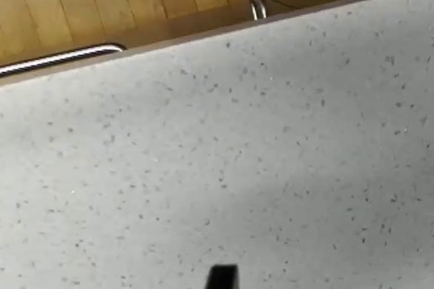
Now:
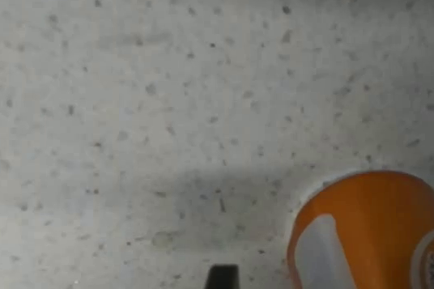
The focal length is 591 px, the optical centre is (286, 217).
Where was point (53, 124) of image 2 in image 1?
out of view
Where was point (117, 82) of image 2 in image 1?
out of view
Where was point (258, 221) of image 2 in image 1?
out of view
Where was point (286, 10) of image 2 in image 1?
out of view
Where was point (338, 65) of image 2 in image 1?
out of view
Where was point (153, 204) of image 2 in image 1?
out of view
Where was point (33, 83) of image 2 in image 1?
out of view
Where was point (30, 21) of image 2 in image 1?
out of view
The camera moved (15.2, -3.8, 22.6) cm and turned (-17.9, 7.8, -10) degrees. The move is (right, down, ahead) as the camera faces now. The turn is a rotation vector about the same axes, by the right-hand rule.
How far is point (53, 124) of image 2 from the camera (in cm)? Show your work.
Same point in image 1: out of view, so can't triangulate
Estimated depth ≈ 16.4 cm
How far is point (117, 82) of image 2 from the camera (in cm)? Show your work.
Same point in image 1: out of view, so can't triangulate
Estimated depth ≈ 15.9 cm
